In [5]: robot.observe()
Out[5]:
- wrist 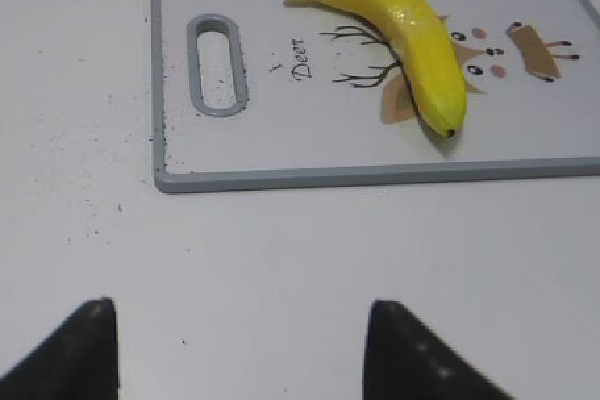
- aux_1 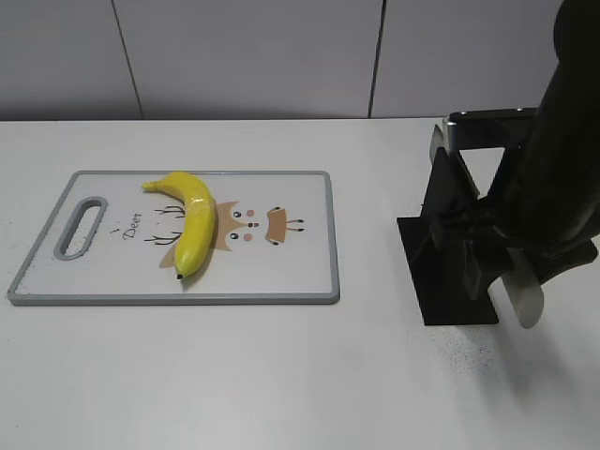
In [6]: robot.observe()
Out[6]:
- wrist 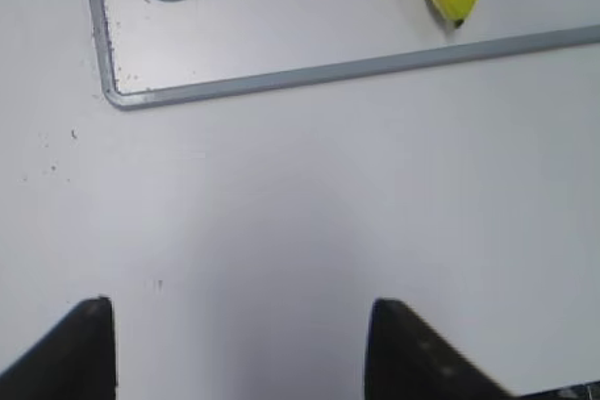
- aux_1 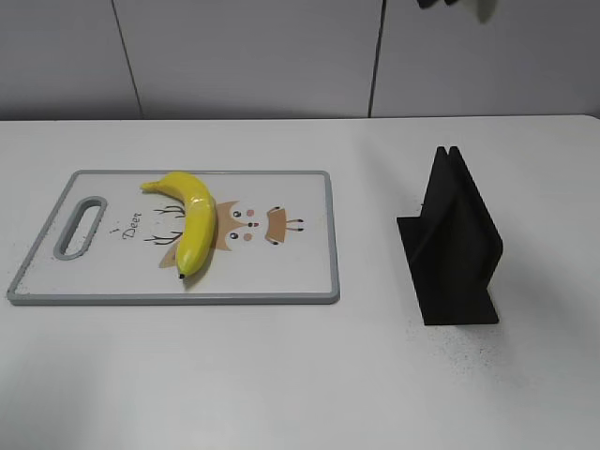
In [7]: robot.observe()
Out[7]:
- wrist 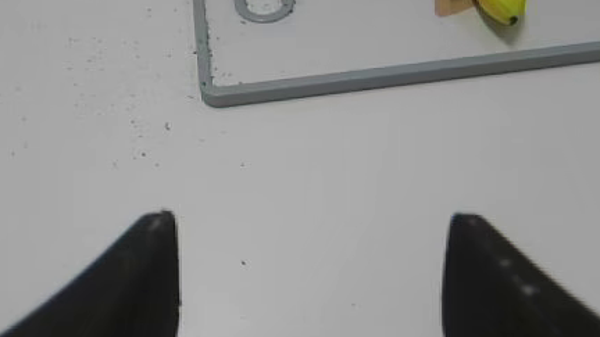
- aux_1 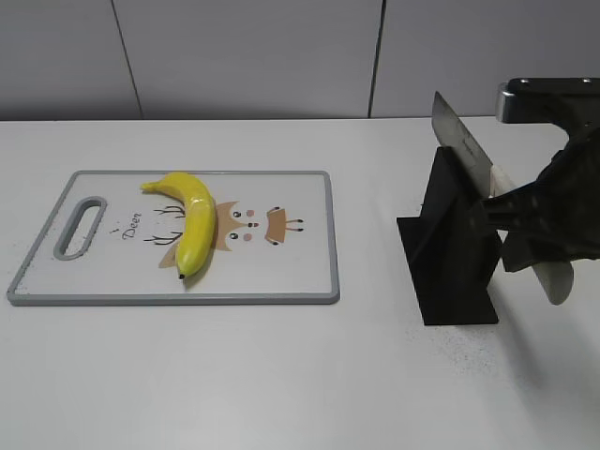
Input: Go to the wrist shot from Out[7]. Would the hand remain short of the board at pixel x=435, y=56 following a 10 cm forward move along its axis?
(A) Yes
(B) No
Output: A
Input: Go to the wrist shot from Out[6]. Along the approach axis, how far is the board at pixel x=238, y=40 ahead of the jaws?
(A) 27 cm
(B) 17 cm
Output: A
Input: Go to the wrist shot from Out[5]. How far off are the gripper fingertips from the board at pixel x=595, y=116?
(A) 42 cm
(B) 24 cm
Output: A
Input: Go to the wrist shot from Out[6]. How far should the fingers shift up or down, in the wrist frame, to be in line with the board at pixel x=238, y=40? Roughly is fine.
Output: up: 2 cm
